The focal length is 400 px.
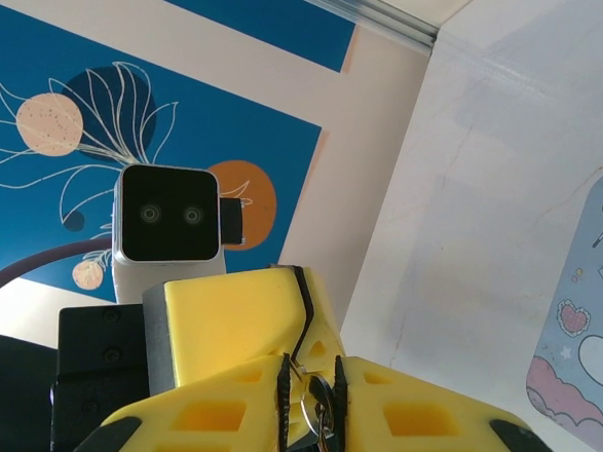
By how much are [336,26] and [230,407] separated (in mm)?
790

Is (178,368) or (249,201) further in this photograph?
(249,201)

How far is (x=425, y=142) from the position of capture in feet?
1.99

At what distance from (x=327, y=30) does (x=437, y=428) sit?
0.78m

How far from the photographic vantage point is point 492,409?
6.6cm

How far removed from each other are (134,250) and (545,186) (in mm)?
336

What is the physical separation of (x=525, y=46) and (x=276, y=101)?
16.34 inches

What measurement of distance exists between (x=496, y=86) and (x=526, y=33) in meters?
0.06

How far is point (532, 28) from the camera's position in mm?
435

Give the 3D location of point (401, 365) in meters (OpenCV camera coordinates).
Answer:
(0.119, 0.167, 0.478)

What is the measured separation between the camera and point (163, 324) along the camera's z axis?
0.354 feet

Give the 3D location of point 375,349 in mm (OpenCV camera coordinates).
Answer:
(102, 170, 550)

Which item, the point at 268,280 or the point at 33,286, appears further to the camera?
the point at 33,286

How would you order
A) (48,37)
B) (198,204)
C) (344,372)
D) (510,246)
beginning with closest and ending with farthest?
1. (344,372)
2. (198,204)
3. (510,246)
4. (48,37)

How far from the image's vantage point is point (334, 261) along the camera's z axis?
0.76 metres

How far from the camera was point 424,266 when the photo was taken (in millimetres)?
497

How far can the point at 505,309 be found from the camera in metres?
0.34

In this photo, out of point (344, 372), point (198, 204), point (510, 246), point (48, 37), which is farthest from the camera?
point (48, 37)

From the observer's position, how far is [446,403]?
68 mm

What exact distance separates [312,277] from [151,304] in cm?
5.7

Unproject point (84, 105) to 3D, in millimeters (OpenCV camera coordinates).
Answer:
(-361, -201, 670)

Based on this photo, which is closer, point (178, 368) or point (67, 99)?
point (178, 368)

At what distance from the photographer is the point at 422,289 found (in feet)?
1.59
